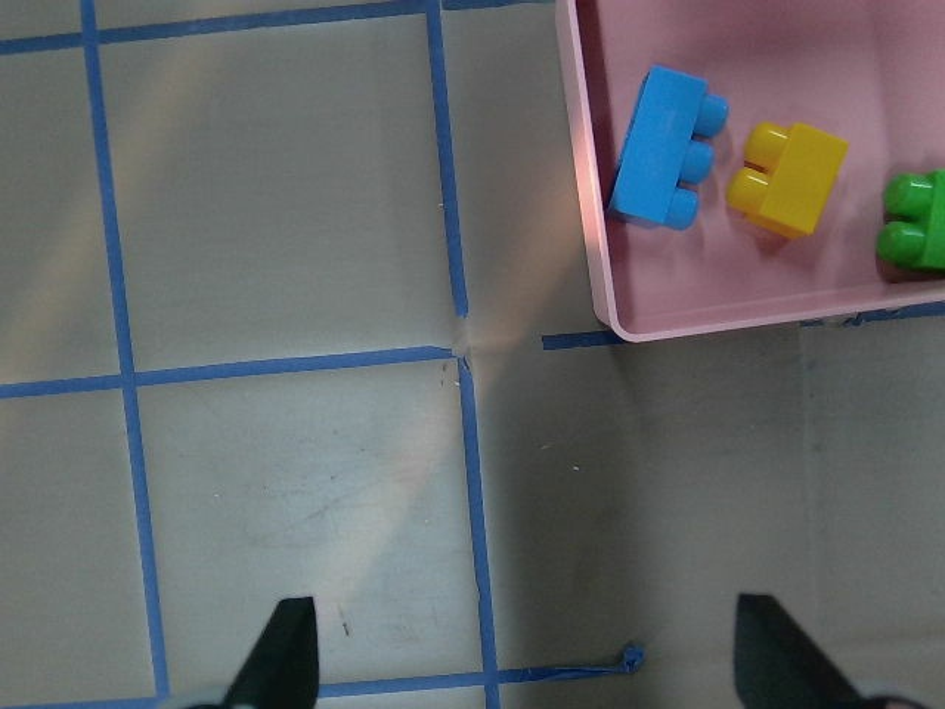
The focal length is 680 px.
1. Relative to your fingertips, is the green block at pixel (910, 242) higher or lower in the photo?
Higher.
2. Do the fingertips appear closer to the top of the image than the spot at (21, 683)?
Yes.
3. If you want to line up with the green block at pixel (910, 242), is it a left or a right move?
Right.
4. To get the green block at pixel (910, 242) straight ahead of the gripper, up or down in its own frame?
Up.
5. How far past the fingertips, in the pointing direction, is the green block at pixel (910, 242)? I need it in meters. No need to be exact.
0.31 m.
